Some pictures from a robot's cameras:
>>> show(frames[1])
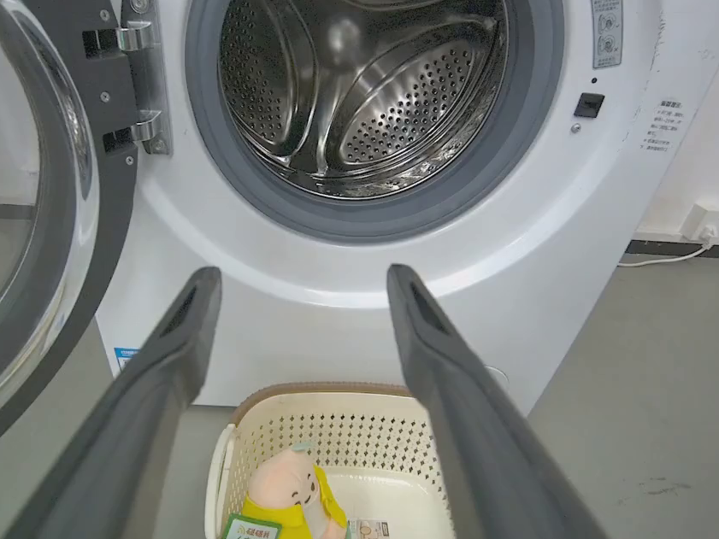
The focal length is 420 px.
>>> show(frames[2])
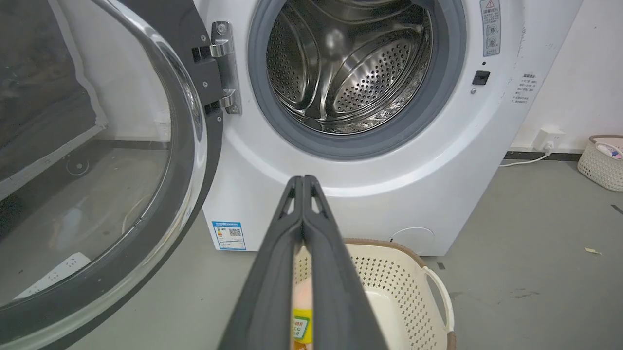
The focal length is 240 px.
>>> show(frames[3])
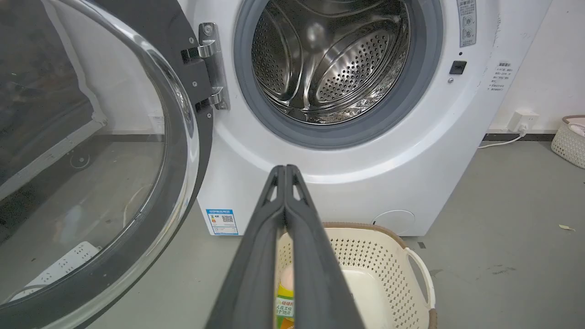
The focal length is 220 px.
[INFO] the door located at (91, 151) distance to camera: 24.4 cm
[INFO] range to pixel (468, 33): 33.3 cm
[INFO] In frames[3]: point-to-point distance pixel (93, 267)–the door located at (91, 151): 14.2 cm
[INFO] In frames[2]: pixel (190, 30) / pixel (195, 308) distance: 56.2 cm
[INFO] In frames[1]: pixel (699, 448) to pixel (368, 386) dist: 57.7 cm
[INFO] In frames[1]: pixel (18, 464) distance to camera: 51.2 cm
